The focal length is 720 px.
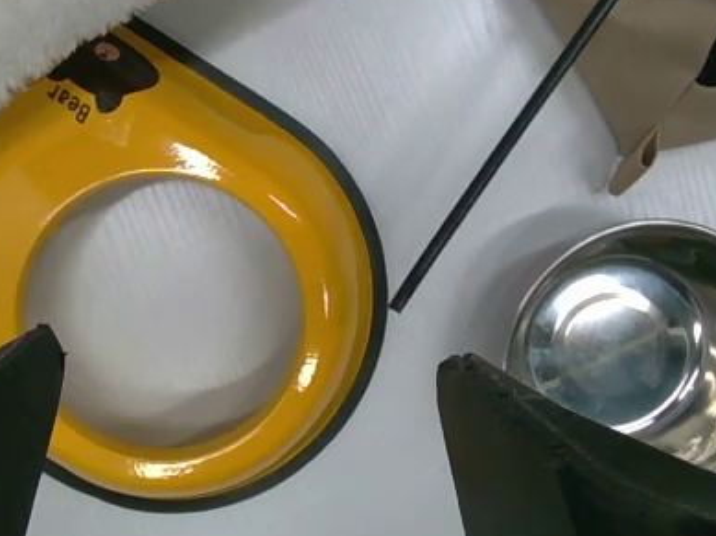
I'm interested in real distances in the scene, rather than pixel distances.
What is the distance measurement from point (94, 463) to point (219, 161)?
15.2 centimetres

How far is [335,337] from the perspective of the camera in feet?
1.090

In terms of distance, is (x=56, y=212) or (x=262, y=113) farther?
(x=262, y=113)

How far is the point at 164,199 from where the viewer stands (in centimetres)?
35.6

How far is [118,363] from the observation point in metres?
0.361

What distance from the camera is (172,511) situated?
36.9 centimetres

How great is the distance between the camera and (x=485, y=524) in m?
0.124

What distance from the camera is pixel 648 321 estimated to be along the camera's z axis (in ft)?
1.288

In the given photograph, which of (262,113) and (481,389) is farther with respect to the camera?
(262,113)

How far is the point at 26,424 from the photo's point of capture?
135 mm

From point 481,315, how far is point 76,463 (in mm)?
215

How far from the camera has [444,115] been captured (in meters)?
0.370

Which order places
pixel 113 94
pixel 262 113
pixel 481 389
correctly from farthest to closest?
pixel 262 113
pixel 113 94
pixel 481 389

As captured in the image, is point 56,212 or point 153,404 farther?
point 153,404

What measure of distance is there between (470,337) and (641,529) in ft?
1.028

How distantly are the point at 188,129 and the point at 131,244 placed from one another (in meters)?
0.080

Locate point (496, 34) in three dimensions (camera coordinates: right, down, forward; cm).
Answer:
(6.7, -11.6, 36.8)

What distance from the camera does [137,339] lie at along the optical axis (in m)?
0.361

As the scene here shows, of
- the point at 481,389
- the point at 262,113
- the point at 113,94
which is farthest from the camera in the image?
the point at 262,113

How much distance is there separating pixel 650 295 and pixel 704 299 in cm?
2.5

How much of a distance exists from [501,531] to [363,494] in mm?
284

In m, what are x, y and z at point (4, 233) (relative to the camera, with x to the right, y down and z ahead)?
(-0.155, -0.015, 0.300)

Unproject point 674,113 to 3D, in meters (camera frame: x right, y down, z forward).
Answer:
(0.139, -0.069, 0.338)
